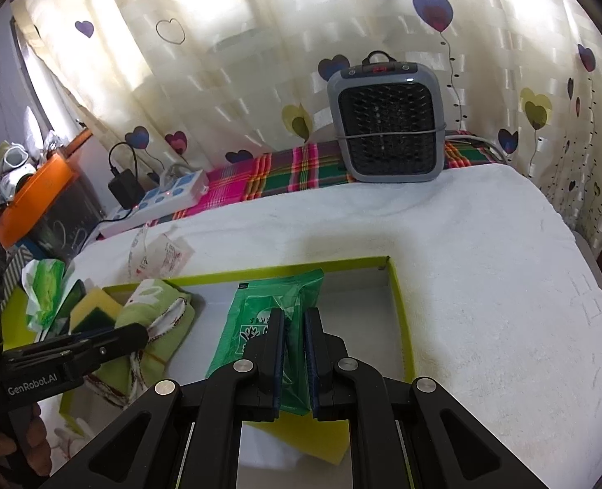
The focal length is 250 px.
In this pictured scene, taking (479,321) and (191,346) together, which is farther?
(191,346)

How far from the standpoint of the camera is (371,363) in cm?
13.7

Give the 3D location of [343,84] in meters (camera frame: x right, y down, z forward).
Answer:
(0.042, -0.154, 0.207)

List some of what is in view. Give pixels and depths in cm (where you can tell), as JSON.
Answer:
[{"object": "green packet", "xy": [263, 317]}, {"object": "white towel-covered counter", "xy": [478, 285], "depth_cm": 15.2}]

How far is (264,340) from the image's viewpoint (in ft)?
0.30

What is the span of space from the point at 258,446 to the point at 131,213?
414mm

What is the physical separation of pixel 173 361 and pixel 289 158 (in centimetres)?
32.2

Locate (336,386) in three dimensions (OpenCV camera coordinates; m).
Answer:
(0.012, 0.045, 0.071)

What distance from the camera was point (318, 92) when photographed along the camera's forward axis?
0.31 m

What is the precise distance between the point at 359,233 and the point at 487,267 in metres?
0.12

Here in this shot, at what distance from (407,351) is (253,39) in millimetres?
398

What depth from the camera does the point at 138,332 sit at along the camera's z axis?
0.14 m

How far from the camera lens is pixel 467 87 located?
0.27 metres

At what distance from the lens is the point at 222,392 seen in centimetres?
6.2

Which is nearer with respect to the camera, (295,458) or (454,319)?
(295,458)

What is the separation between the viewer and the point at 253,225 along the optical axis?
271 millimetres

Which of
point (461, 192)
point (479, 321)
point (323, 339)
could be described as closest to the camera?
point (323, 339)

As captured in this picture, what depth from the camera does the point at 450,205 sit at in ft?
0.69
